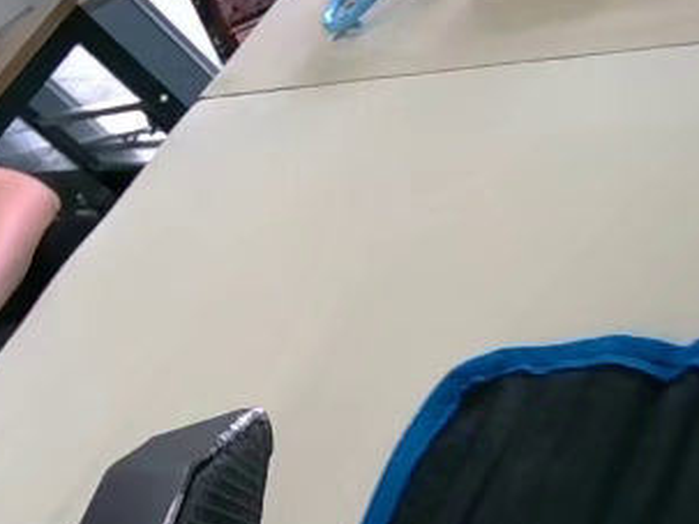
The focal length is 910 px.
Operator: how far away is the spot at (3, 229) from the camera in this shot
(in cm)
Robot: It's 95.7 centimeters away.
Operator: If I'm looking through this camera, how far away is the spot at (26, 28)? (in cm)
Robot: Its depth is about 135.3 centimeters.
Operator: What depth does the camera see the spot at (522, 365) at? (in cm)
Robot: 24.3 centimeters or so.
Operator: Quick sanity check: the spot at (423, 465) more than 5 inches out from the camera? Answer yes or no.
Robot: Yes.
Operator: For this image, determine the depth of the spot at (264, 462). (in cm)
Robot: The depth is 10.0 centimeters.
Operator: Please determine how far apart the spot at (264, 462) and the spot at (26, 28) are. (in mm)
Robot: It comes to 1375 millimeters.
